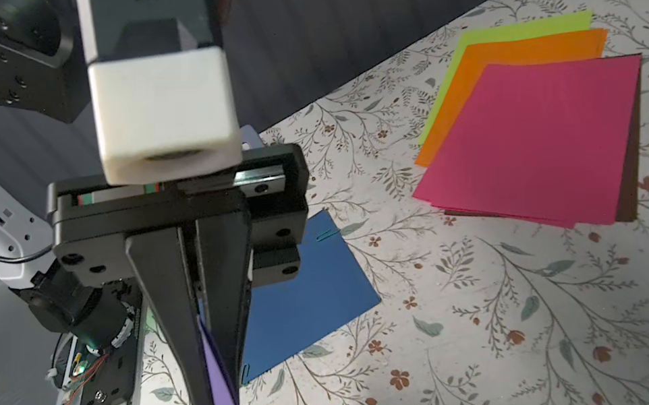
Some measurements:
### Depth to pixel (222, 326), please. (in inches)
Pixel (222, 326) sits about 6.0 in away.

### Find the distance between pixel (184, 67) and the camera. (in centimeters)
It's about 10.1 cm away.

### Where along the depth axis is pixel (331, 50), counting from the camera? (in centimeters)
I'd say 75.3 cm.

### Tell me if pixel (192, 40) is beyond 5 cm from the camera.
yes

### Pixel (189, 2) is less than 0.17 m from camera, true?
yes

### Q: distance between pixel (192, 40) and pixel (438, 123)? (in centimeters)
Approximately 49.7 cm.

